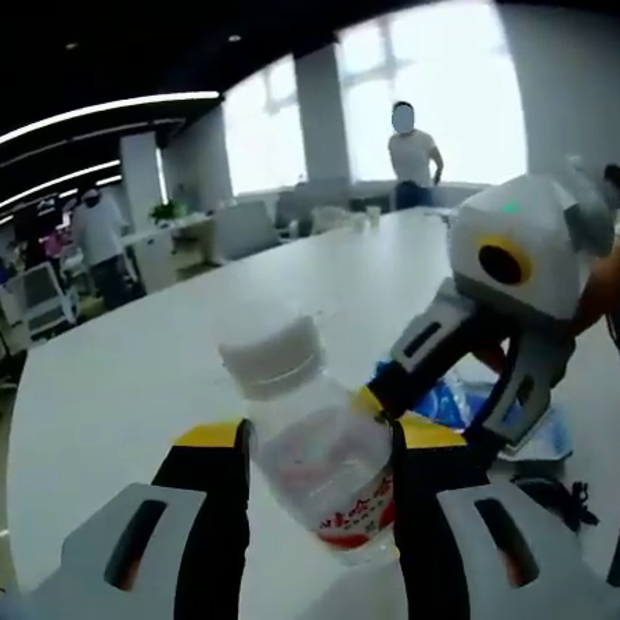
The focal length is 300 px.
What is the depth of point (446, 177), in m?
2.102
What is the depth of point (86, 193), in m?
1.767
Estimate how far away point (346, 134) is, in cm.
258.4
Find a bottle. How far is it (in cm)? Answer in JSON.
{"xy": [320, 450], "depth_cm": 8.9}
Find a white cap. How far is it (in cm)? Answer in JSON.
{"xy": [271, 357], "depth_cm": 8.8}
